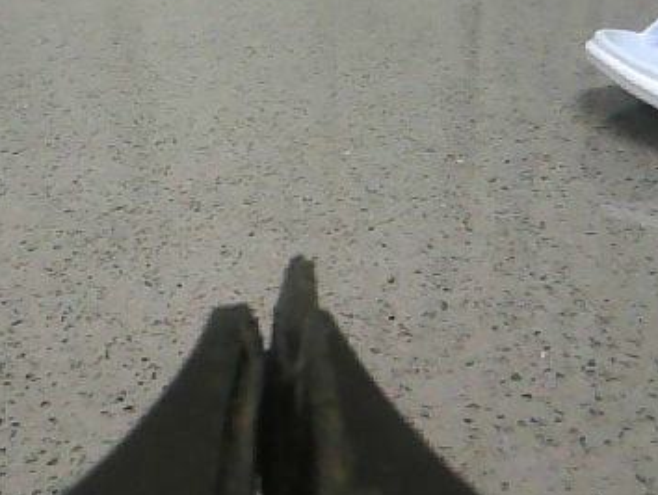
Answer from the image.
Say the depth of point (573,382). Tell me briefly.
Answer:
Its depth is about 24 cm.
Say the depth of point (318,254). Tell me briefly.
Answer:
Its depth is about 30 cm.
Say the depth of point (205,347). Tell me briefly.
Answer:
Its depth is about 11 cm.
